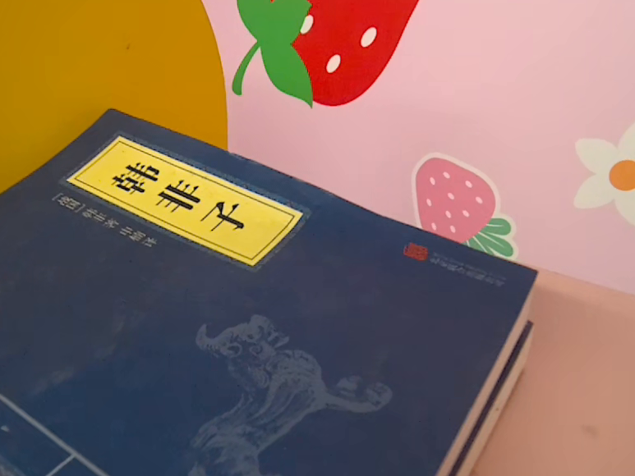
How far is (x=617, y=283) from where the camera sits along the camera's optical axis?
0.399 metres

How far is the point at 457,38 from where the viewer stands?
1.346 ft

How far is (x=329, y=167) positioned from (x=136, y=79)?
270 millimetres

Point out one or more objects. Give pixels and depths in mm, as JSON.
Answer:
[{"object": "navy book", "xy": [182, 374], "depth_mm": 131}]

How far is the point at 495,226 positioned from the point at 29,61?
33.9cm

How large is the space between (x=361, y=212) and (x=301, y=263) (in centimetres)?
3.4

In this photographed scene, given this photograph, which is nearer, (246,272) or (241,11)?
(246,272)

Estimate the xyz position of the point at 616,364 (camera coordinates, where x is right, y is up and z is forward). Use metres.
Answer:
(0.095, -0.039, 0.187)

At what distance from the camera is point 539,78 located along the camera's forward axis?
15.32 inches

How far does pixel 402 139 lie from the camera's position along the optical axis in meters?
0.455

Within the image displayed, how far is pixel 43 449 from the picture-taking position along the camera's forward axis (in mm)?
112

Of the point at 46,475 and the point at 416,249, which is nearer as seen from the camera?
the point at 46,475

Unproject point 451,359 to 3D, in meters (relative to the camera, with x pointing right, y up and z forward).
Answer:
(0.033, -0.029, 0.140)

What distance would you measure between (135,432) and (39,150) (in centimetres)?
13.5

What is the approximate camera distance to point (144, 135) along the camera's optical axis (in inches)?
8.73

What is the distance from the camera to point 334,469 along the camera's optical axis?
0.369 feet

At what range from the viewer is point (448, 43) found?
0.415 metres

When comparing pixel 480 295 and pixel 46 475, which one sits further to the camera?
pixel 480 295
